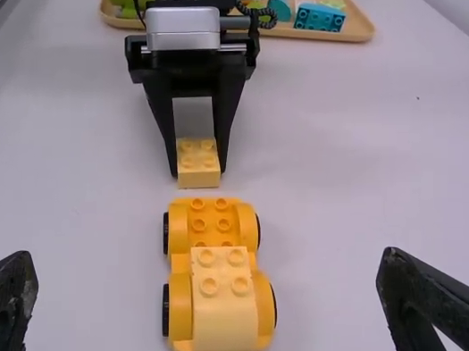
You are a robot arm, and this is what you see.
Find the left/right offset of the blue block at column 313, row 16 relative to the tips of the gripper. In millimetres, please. Right 140 millimeters
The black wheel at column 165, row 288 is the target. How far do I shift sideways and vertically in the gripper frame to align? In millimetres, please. Left 23 millimeters; down 81 millimeters
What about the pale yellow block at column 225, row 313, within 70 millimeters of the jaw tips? Nope
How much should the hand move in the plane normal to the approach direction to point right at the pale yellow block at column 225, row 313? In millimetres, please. Right 9 millimeters; down 78 millimeters
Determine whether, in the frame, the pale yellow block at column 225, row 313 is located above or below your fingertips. Below
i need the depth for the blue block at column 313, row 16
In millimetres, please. 463 millimeters
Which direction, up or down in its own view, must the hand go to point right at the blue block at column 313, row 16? Up
